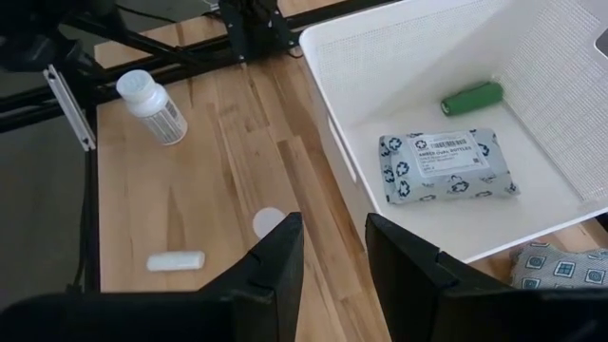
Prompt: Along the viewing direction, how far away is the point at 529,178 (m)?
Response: 0.481

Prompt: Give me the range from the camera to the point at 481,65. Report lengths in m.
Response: 0.511

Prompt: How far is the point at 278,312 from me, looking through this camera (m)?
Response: 0.061

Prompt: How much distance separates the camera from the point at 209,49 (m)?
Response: 0.656

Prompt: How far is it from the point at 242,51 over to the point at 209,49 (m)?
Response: 0.086

